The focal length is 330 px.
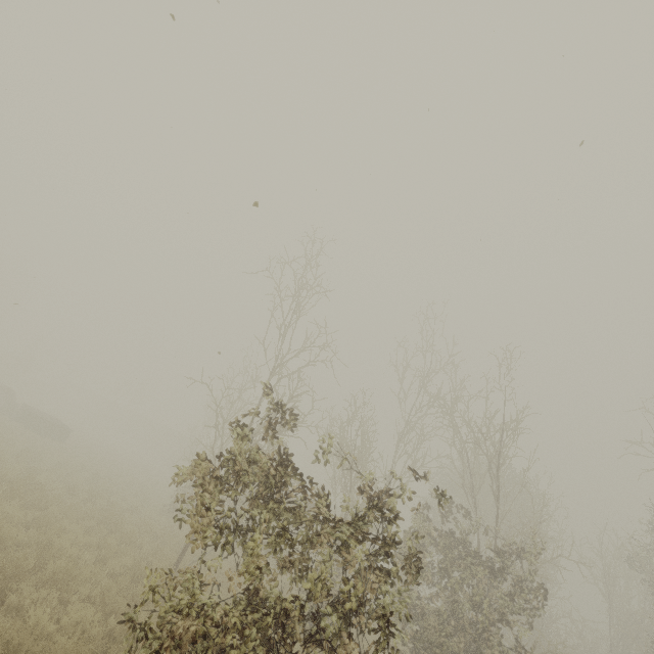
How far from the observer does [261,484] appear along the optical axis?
5.00 m

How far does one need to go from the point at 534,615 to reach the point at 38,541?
1326cm

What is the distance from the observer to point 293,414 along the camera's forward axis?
6.29m

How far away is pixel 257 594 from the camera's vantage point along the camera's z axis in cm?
477

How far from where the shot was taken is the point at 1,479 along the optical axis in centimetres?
1134

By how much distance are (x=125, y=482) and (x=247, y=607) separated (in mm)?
21733

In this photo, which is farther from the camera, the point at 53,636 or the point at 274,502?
the point at 53,636

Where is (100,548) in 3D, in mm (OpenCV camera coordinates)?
(-6792, 6639, 9812)

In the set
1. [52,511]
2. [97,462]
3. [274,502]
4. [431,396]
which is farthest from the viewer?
[97,462]

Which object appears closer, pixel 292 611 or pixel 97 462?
pixel 292 611

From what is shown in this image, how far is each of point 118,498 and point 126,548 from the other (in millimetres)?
7036

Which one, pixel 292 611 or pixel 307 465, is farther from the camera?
pixel 307 465

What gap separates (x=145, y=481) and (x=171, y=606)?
1078 inches

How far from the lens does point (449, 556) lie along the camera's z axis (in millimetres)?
11008

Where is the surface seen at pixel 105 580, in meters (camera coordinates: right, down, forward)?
(-5.51, 6.32, 8.14)

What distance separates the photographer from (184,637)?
11.7ft

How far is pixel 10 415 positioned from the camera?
2528 centimetres

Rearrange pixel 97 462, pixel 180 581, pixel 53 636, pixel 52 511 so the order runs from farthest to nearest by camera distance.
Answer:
pixel 97 462
pixel 52 511
pixel 53 636
pixel 180 581

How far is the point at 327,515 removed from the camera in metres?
4.72

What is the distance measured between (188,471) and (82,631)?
166 inches
